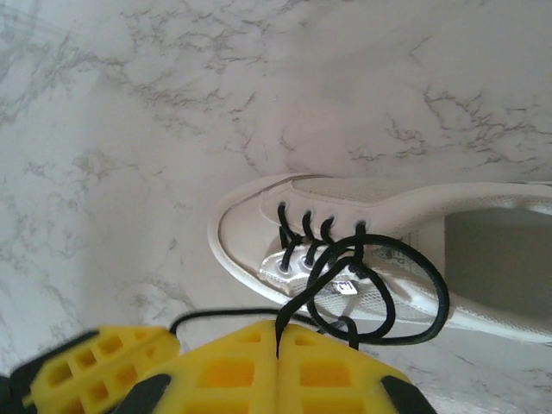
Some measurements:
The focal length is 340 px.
What is the depth value of the spot at (167,109), in m? Digits only.
0.321
Please tell me the depth of the spot at (262,81) as seen from the camera. Measure in m. Digits only.
0.262
Which of these is closer to the viewer: the spot at (71,138) or the spot at (322,193)?
spot at (322,193)
